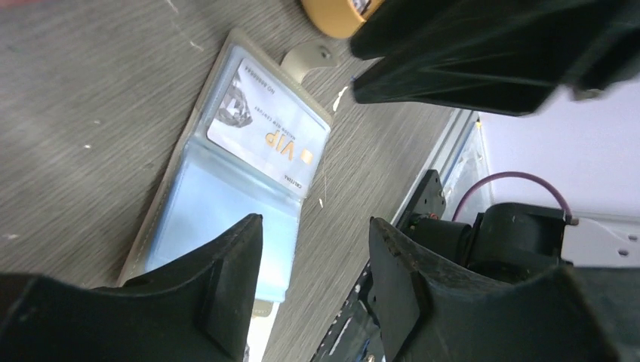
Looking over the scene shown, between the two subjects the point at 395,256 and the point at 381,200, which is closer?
the point at 395,256

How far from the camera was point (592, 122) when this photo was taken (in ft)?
1.572

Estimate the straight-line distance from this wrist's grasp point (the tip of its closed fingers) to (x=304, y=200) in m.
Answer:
0.097

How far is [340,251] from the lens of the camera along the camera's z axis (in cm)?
29.1

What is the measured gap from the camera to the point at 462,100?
0.477 ft

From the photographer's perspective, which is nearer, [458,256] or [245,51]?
[245,51]

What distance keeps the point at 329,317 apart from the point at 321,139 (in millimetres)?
155

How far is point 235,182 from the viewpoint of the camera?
0.632 ft

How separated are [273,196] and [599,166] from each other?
22.18 inches

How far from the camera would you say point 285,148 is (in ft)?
0.723

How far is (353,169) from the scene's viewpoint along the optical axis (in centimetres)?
29.8

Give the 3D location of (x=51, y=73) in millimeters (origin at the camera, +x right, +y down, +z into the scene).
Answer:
(-111, -45, 134)

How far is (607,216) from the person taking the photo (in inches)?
21.95

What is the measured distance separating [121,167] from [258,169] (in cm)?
7.6

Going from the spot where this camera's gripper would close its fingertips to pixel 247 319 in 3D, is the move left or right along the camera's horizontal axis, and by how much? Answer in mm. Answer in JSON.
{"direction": "left", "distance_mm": 24}

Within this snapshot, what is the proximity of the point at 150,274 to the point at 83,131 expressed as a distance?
10.1cm

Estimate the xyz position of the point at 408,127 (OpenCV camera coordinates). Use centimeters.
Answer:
(10.2, -6.4, 37.5)

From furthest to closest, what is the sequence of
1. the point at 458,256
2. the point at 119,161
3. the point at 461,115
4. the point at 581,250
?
the point at 461,115 → the point at 458,256 → the point at 581,250 → the point at 119,161

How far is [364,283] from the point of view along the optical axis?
32.1cm

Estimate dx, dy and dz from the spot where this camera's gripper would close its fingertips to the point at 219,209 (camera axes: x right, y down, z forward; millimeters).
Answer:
(-55, -3, 36)

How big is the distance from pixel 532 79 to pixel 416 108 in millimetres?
273

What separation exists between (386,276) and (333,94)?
0.635 ft

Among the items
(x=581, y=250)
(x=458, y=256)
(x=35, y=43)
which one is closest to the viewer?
(x=35, y=43)

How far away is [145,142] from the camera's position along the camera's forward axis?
0.533ft

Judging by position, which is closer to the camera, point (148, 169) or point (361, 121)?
point (148, 169)

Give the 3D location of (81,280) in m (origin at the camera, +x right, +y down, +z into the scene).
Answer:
(-0.108, 0.044, 0.146)

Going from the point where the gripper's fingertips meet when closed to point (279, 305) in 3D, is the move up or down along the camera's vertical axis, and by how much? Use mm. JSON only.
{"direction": "down", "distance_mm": 72}
